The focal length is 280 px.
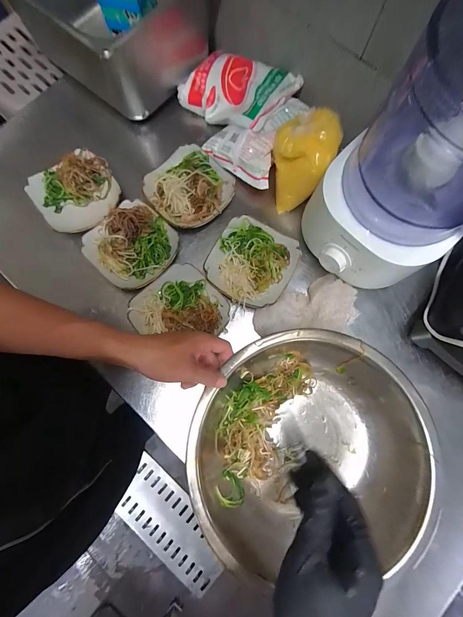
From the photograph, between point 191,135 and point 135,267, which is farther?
point 191,135

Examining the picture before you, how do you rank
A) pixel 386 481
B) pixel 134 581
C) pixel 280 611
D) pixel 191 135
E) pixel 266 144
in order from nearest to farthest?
1. pixel 280 611
2. pixel 386 481
3. pixel 266 144
4. pixel 191 135
5. pixel 134 581

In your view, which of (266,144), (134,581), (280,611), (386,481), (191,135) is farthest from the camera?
(134,581)

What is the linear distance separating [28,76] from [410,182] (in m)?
0.832

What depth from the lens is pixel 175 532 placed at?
113.4cm

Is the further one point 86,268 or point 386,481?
point 86,268

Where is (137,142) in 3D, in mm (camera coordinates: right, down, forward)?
(-192, -340, 569)

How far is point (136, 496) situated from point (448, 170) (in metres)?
1.416

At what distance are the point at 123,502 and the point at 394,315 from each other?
127.1 cm

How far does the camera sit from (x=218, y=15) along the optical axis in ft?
1.674

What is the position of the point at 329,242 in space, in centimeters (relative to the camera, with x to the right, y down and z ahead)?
(14.4, -9.6, 40.5)

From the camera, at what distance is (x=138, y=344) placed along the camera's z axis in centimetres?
31.5

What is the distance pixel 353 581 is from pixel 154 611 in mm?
1348

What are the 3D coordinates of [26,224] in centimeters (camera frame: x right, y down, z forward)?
(-38.9, -16.0, 52.8)

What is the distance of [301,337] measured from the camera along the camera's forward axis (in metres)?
0.378

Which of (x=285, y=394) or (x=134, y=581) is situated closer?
(x=285, y=394)

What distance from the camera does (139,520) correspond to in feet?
3.737

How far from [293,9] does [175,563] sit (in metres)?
1.660

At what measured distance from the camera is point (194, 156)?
1.605 ft

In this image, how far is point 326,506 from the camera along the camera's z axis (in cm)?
21.6

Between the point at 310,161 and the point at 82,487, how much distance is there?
574mm

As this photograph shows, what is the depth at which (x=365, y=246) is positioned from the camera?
0.363 meters

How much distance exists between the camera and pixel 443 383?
44.7cm
